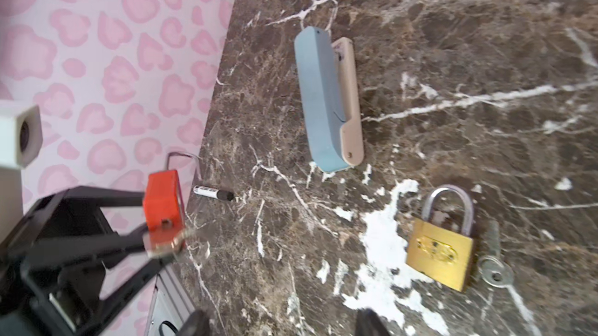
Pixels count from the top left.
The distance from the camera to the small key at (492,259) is 22.7 cm.
